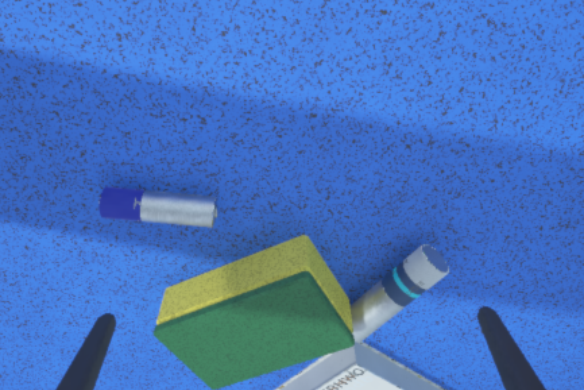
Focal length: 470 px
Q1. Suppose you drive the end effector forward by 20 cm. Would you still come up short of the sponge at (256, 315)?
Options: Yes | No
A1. No

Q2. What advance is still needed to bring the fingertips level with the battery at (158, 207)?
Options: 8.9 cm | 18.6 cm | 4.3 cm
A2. 8.9 cm

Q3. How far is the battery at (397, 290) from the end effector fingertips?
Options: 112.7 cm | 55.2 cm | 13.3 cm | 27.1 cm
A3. 13.3 cm

